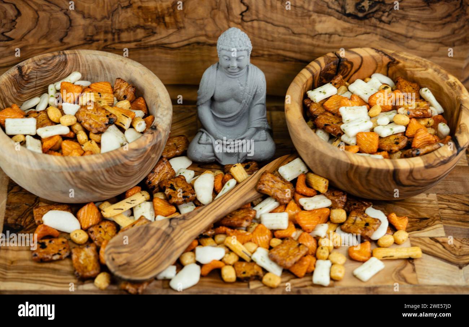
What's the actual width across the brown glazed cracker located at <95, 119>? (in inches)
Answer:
0.9in
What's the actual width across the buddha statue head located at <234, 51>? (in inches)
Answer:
1.1in
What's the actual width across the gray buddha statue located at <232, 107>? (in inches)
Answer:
2.4in
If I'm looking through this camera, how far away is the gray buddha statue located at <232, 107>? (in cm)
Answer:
81.9cm
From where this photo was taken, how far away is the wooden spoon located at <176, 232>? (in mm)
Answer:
739mm
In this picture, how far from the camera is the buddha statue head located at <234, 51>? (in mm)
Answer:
767mm
